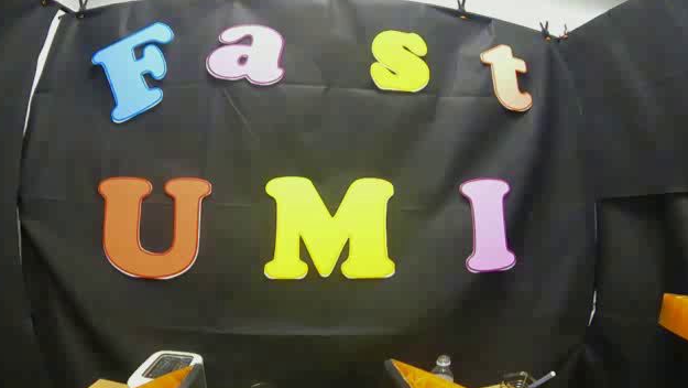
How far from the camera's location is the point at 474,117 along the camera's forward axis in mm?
963

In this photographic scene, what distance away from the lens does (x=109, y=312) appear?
710 mm

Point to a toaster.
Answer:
[164,366]

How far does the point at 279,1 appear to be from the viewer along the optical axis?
3.105ft

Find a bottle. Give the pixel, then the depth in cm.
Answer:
[443,366], 58.8 cm

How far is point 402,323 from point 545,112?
83.2 centimetres

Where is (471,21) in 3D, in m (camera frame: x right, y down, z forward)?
(0.464, -0.685, 1.043)

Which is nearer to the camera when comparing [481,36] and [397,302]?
[397,302]

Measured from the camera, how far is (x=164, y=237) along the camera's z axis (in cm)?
78.4

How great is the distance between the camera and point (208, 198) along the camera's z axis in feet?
2.71

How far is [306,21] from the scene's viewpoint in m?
0.95

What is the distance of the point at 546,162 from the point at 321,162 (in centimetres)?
66.8

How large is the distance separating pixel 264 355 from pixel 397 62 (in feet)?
3.23

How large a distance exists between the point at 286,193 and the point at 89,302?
626 millimetres

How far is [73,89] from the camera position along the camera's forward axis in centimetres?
78.1

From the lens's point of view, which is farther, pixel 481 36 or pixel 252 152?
pixel 481 36

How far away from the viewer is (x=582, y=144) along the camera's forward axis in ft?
3.01

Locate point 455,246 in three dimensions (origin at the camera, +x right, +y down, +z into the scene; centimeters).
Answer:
(29.8, 15.2, 89.4)
